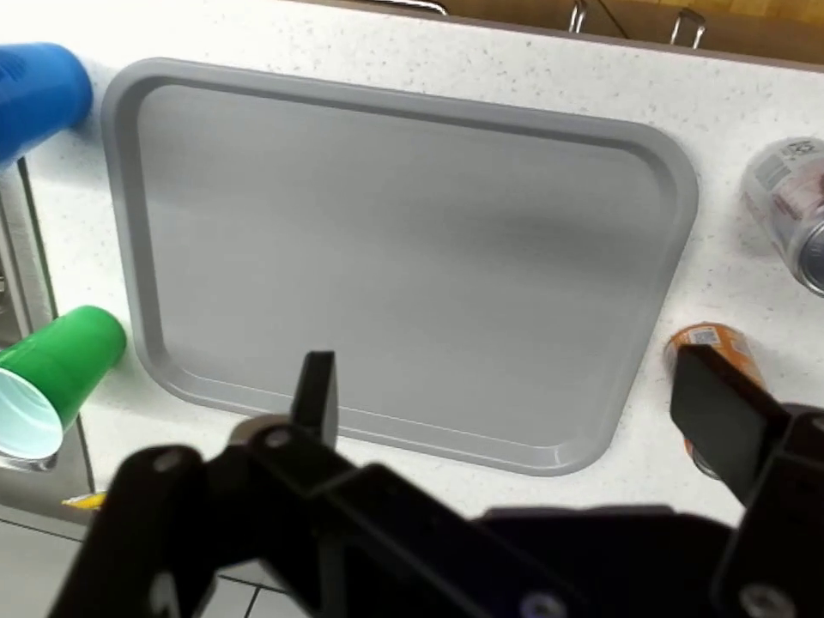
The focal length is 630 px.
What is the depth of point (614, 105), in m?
0.39
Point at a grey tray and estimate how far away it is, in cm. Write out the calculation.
Location: (440, 237)
Endpoints: (119, 235), (659, 309)
Span in pixels = √((659 - 119)² + (309 - 235)²) = 545 px
Actual span ≈ 41.4 cm
Distance = focal length · actual span / span in pixels = 630 · 41.4 / 545 = 47.9 cm
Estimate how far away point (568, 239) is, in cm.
43.9
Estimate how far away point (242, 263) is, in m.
0.51
